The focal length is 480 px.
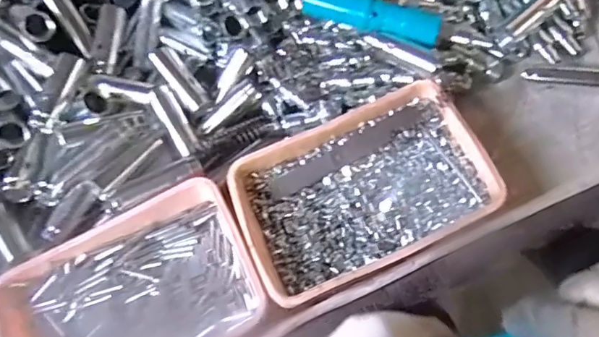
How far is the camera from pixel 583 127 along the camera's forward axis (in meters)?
0.409

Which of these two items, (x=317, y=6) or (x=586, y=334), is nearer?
(x=586, y=334)

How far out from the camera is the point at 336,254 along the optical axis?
0.391 metres

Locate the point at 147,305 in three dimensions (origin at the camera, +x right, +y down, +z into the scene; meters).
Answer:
(-0.123, 0.114, 0.413)

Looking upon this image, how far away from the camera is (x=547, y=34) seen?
0.447 metres

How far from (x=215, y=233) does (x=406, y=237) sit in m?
0.166

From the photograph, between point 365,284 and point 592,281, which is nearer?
point 592,281

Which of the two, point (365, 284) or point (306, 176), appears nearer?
point (365, 284)

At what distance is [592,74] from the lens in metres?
0.415

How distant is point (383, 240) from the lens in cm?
38.6

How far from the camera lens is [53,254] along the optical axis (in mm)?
431

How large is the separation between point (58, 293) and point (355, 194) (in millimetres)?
259

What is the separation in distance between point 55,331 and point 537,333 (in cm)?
36.9

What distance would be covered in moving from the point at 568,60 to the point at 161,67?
38.4 cm

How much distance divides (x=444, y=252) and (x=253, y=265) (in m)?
0.153

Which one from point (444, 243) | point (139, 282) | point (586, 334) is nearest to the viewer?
point (586, 334)

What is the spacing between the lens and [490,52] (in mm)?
451

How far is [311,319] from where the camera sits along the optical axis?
37.8cm

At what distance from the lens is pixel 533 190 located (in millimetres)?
394

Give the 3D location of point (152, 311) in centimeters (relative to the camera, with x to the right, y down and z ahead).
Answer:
(-11.8, 11.8, 40.9)

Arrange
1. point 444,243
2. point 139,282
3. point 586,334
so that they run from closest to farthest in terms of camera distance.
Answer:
point 586,334, point 444,243, point 139,282

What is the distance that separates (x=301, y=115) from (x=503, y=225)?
20.8 cm

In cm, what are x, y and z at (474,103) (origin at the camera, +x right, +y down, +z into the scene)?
(17.0, -6.3, 45.0)
